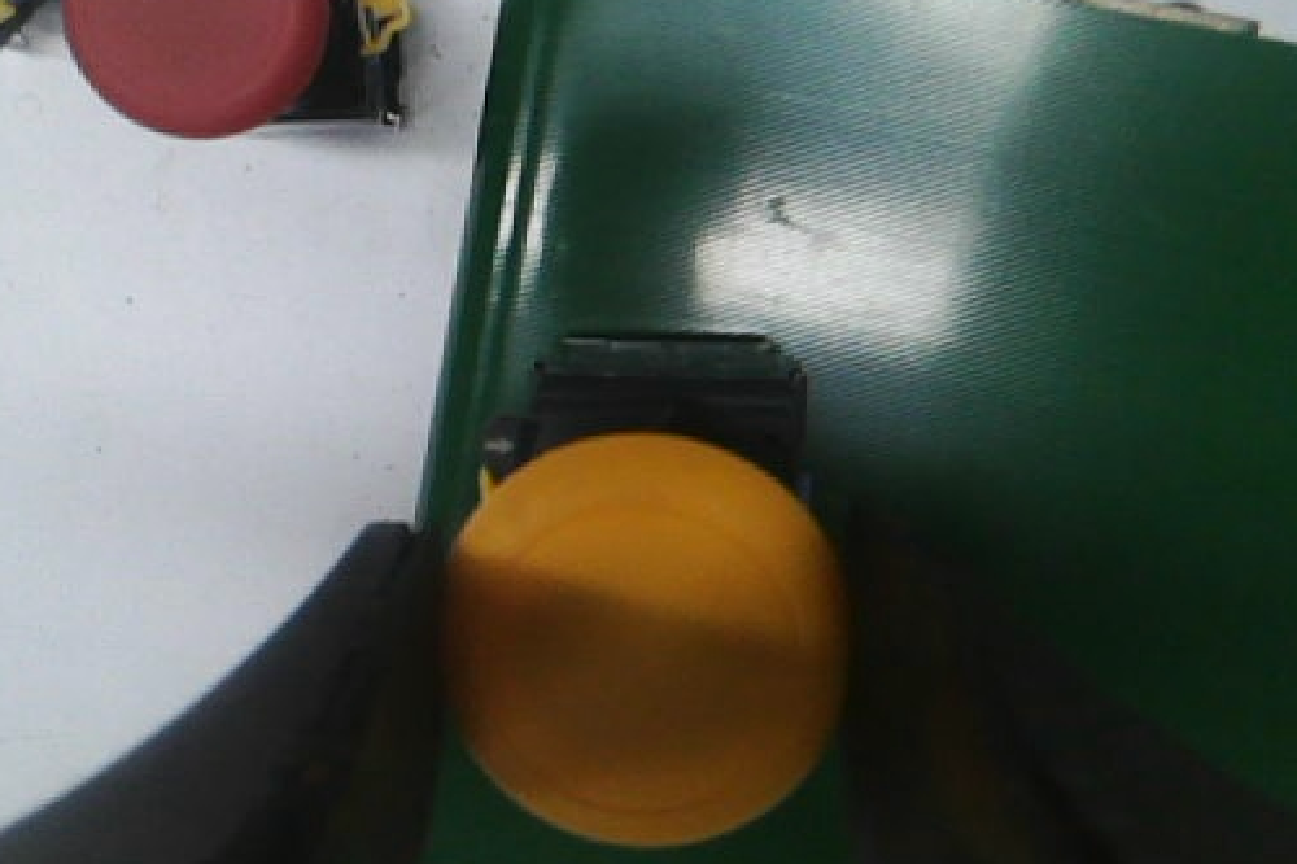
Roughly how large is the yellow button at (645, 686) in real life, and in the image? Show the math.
True size ≈ 3.7 cm
Endpoints: (645, 434), (645, 844)
Size in the image = 844 - 434 = 410 px
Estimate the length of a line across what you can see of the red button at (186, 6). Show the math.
True size ≈ 3.7 cm
Endpoints: (63, 6), (328, 6)
Size in the image = 328 - 63 = 265 px
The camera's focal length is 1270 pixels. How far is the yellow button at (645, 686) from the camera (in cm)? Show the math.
Distance = focal length × true size / size in the image = 1270 × 3.7 / 410 = 11.5 cm
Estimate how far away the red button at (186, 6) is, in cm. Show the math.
Distance = focal length × true size / size in the image = 1270 × 3.7 / 265 = 17.7 cm
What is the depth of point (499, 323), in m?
0.193
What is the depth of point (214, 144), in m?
0.258
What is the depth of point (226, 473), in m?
0.264
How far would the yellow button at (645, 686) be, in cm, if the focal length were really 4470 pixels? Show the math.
Distance = focal length × true size / size in the image = 4470 × 3.7 / 410 = 40.3 cm
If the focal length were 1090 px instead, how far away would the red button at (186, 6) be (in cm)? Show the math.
Distance = focal length × true size / size in the image = 1090 × 3.7 / 265 = 15.2 cm
